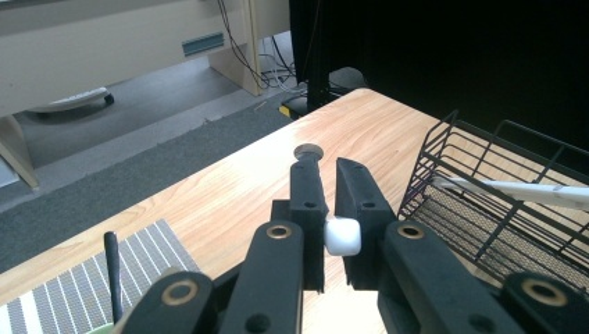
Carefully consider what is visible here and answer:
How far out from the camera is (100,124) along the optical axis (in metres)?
1.625

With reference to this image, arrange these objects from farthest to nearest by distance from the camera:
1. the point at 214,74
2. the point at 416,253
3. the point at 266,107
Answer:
1. the point at 214,74
2. the point at 266,107
3. the point at 416,253

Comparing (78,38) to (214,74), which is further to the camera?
(214,74)

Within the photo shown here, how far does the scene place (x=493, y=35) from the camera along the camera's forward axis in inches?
41.96

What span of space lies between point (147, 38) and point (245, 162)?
3.618ft

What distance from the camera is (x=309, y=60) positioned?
152.8 cm

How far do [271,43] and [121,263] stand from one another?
1900 millimetres

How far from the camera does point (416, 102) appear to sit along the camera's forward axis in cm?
146.0

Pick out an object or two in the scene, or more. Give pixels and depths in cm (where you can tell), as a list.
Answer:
- basket [500, 209]
- white utensil handle [342, 235]: 7.8 cm

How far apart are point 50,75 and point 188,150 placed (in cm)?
58.6

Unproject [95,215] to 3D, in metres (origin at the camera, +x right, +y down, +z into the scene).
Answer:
(-0.772, 0.186, 1.156)

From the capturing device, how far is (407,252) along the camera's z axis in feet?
0.209

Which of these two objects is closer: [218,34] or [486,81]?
[486,81]

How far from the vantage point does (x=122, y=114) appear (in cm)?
169.1

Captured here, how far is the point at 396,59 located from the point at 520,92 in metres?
0.539

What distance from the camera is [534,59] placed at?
1006mm

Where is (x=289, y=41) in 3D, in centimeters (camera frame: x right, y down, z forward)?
(-3.8, -88.6, 212.3)

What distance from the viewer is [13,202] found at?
121.1 centimetres
